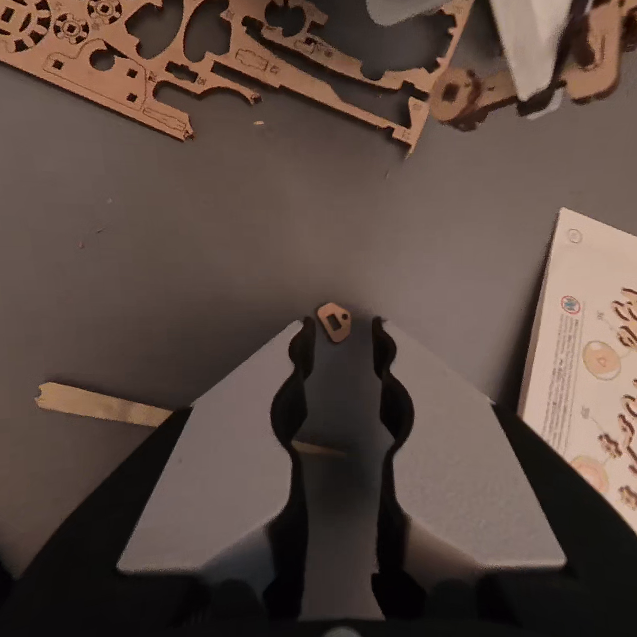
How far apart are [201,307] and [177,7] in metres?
0.128

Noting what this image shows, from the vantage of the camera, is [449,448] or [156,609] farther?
[449,448]

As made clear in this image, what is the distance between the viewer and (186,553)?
6.4 centimetres

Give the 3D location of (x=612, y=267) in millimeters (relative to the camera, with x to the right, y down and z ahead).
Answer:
(120, -20, 167)

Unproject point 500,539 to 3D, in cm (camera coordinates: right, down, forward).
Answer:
(2.9, 3.5, 6.2)

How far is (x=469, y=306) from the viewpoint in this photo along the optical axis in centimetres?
16.3

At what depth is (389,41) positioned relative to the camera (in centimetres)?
19.5

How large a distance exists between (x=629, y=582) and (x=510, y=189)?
0.158m

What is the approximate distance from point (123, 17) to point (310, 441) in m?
0.178

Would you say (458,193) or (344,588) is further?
(458,193)

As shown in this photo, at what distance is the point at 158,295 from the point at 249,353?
0.128 ft

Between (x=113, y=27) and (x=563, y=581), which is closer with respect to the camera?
(x=563, y=581)

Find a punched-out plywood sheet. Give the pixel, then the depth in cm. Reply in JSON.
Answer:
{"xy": [182, 15], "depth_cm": 19.2}

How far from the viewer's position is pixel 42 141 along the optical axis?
176 millimetres

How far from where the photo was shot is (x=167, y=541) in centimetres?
6.6

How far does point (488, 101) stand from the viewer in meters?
0.089

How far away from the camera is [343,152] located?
18.0 centimetres

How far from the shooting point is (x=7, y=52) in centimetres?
18.0
